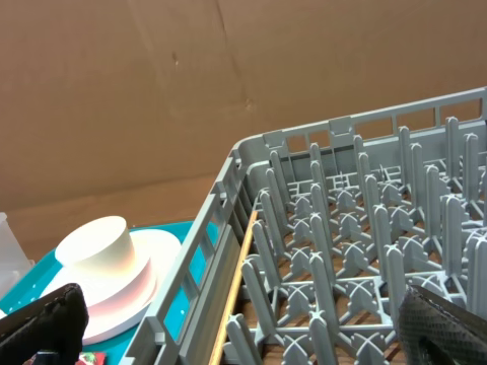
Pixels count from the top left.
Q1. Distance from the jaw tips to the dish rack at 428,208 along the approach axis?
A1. 21.0 cm

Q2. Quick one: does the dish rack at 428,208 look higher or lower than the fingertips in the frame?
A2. higher

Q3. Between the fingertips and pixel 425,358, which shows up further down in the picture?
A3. pixel 425,358

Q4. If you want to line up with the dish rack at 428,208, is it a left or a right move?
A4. right

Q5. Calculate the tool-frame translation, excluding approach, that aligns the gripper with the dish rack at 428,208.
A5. right: 18.2 cm, down: 8.6 cm

